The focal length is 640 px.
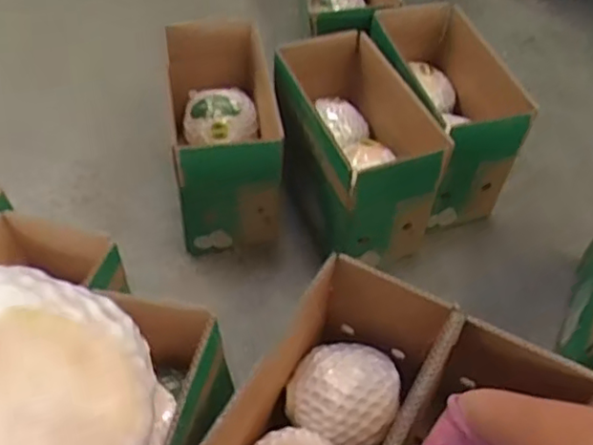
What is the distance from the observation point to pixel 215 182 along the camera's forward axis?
32.89 inches

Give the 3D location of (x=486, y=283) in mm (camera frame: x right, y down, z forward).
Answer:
(288, 92, 956)

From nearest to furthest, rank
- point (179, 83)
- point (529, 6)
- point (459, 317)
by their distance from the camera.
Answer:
1. point (459, 317)
2. point (179, 83)
3. point (529, 6)

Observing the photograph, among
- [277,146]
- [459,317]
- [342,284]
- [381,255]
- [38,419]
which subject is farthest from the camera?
[381,255]

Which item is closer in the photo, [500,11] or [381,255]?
[381,255]

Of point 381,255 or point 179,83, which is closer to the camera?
point 381,255

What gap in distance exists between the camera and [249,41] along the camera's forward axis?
3.209ft

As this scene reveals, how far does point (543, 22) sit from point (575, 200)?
0.440 m

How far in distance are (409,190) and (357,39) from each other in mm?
263

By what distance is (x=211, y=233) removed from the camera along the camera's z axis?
0.917m

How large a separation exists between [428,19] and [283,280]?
1.572 ft

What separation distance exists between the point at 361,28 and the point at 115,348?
31.89 inches

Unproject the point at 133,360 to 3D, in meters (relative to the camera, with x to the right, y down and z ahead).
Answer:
(-0.065, 0.055, 0.254)

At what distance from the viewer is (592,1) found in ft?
4.400

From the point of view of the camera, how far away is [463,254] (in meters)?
0.968

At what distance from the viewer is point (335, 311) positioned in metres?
0.763

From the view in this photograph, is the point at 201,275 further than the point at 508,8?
No

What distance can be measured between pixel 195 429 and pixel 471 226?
55.0cm

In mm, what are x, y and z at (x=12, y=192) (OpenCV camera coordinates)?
(-467, -50, 1061)

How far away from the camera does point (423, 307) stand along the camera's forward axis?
666 millimetres

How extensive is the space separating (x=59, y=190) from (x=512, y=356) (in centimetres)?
76.8

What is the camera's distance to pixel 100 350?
0.242 m

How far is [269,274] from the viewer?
0.927 meters
